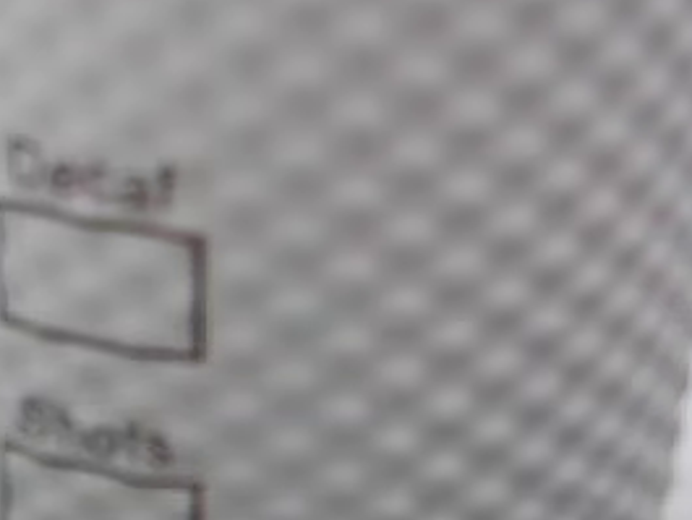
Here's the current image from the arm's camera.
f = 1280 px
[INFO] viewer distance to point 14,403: 3 in.
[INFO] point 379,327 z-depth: 3 in.
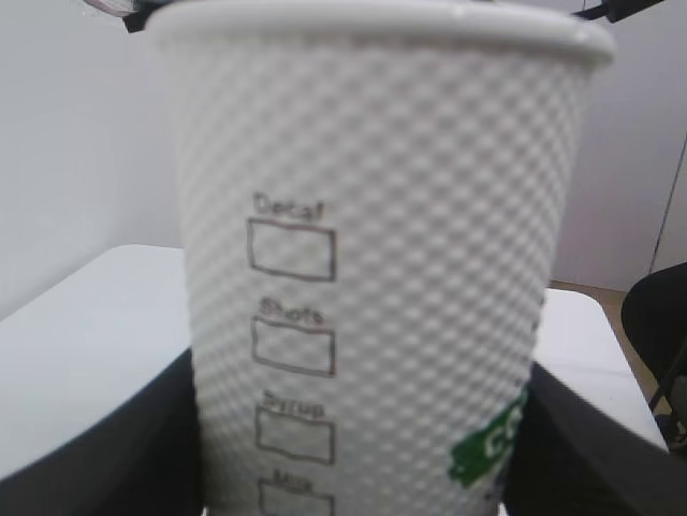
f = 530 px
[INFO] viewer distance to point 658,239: 76 in.
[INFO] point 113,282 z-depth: 25 in.
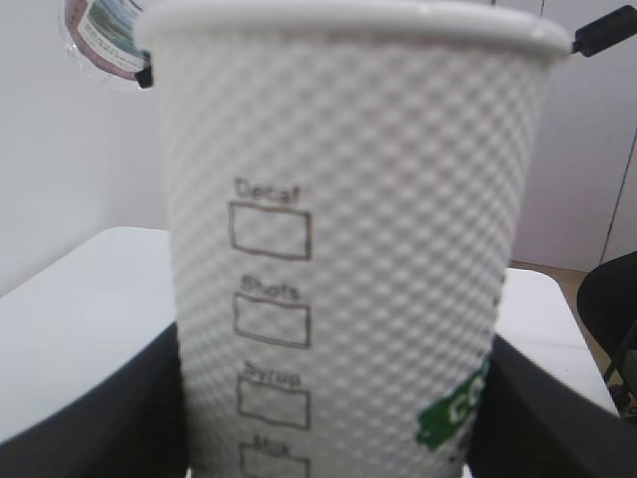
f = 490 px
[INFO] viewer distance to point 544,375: 4 in.
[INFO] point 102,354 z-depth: 18 in.
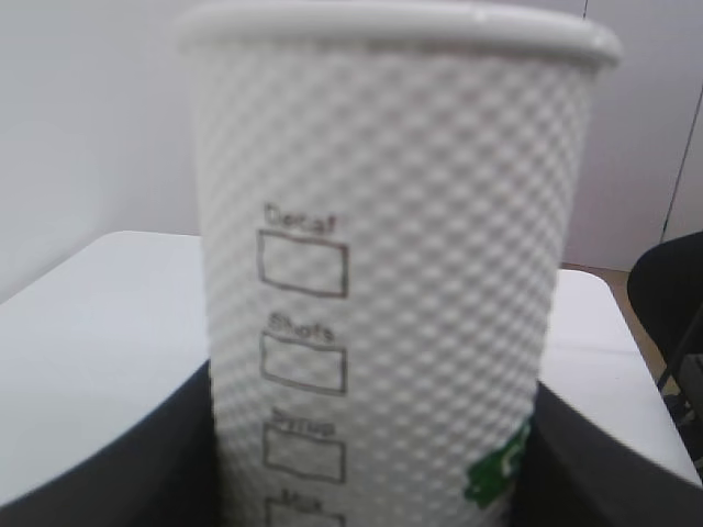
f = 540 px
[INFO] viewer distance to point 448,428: 3 in.
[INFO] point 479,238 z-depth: 3 in.
